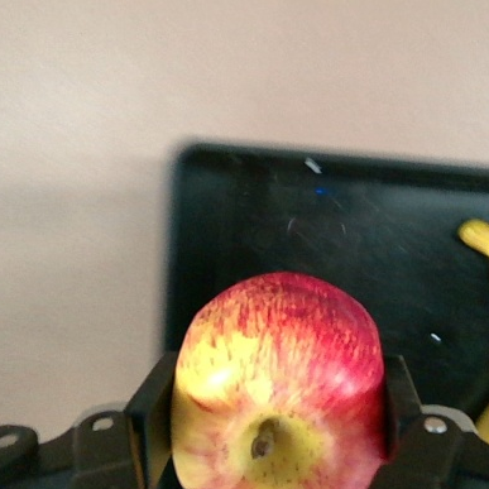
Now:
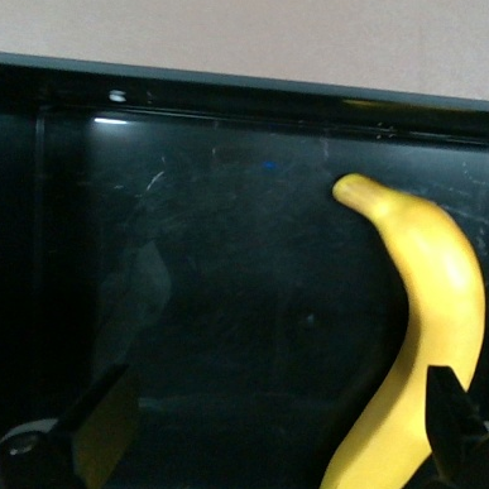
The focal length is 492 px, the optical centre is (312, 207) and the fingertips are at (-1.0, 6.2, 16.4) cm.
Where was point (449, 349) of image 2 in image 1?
out of view
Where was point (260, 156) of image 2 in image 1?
[399, 206]
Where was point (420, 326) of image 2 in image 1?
out of view
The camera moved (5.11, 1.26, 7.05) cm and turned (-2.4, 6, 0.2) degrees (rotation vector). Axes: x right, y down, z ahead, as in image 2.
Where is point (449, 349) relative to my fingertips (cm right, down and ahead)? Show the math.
In image 1: out of view, so can't triangulate
Depth by eye ≈ 24.1 cm
Right of the camera = (x - centre x) * depth / focal length = (449 - 312) * 24.1 / 492 = 6.7 cm
Down from the camera = (y - centre y) * depth / focal length = (349 - 207) * 24.1 / 492 = 7.0 cm
From the fingertips = (right, down, depth) - fingertips = (6.7, 7.0, 24.1) - (-1.0, 6.2, 16.4) = (7.7, 0.8, 7.7) cm
If I closed now, would that point be between the fingertips? no
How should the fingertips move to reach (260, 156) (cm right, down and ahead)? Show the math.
In image 1: (399, 206)
Lens distortion: small
Corrected for the turn = (399, 206) rotated by (2.4, -6, -0.2) degrees = (347, 185)
Shift in x = 347 - 260 = 87 px
Pixels from centre = 347 - 312 = 35 px
Depth = (focal length * move right - pixels from centre * move ahead) / shift = (492 * 5.11 - 35 * 7.05) / 87 = (2514.12 - 246.75) / 87 = 2267.37 / 87 = 26.1 cm
Right of the camera = (x - centre x) * depth / focal length = (260 - 312) * 26.1 / 492 = -2.8 cm
Down from the camera = (y - centre y) * depth / focal length = (156 - 207) * 26.1 / 492 = -2.7 cm
From the fingertips = (right, down, depth) - fingertips = (-2.8, -2.7, 26.1) - (-1.0, 6.2, 16.4) = (-1.8, -8.9, 9.7) cm
If I closed now, would that point be between the fingertips? no
